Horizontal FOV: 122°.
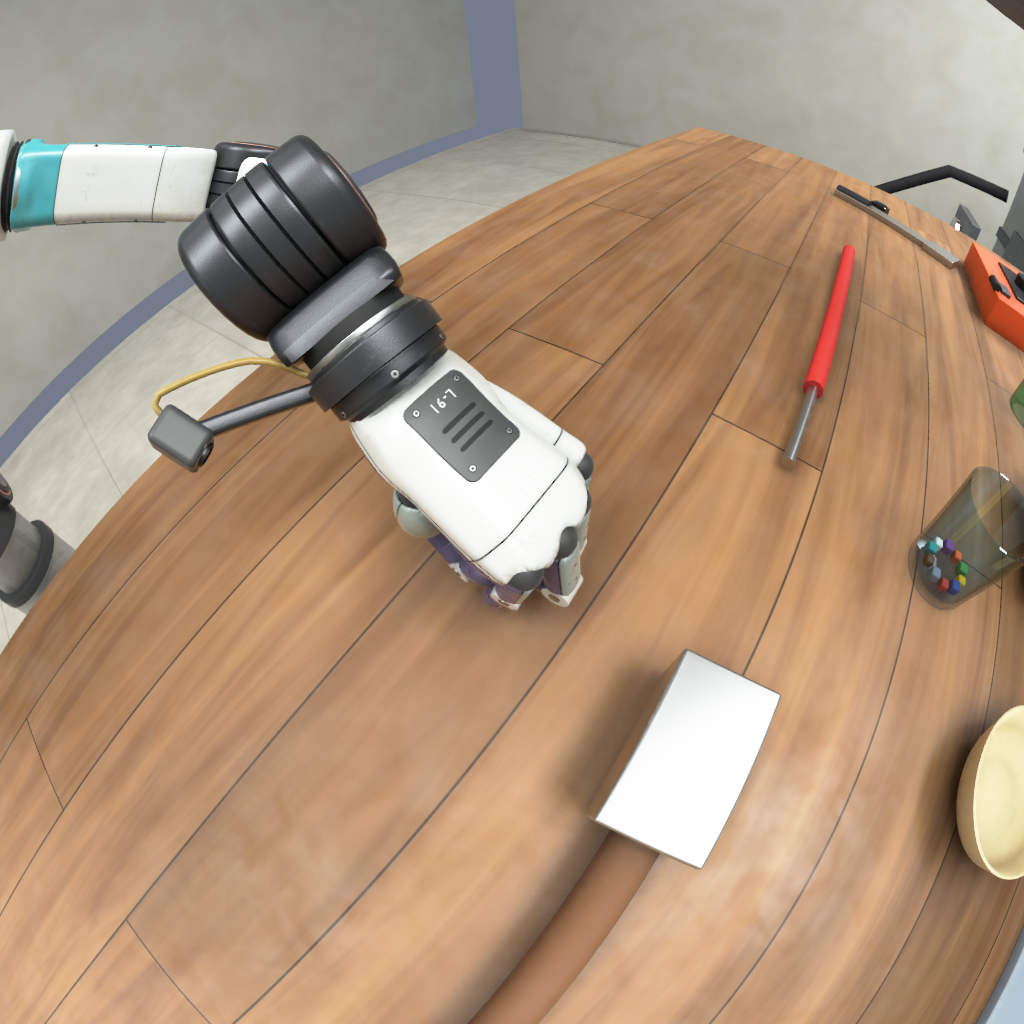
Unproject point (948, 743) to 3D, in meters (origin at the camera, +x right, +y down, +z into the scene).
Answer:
(0.285, 0.151, 0.195)

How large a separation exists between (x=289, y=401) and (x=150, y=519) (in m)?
0.274

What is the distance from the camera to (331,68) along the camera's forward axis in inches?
93.77

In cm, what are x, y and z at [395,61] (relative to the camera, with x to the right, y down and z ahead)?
(-98.4, -380.7, 271.8)

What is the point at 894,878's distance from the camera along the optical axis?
0.520 feet

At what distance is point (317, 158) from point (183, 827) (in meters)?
0.360

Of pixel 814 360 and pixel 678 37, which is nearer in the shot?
pixel 814 360

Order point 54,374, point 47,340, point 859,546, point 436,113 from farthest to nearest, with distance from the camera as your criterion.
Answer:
point 436,113
point 54,374
point 47,340
point 859,546

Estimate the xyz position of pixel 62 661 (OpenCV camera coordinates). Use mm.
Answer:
(-377, 125, 265)

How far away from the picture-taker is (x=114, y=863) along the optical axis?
0.183 metres

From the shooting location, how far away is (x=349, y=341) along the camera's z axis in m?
0.167

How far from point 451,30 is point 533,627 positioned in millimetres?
5222

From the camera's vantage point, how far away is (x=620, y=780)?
0.179 meters

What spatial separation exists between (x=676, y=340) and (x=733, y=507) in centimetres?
18.4

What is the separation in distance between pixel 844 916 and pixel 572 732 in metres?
0.206

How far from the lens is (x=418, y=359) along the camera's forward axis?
0.177 metres

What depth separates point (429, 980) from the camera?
6.39 inches

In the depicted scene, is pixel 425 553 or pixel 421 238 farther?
pixel 421 238

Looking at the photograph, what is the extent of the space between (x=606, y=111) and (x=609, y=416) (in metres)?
4.294

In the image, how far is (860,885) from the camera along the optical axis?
0.533ft

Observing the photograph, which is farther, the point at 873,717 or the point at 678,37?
the point at 678,37

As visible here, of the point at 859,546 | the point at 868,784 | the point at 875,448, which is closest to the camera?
the point at 868,784

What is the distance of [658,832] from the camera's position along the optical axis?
0.539ft
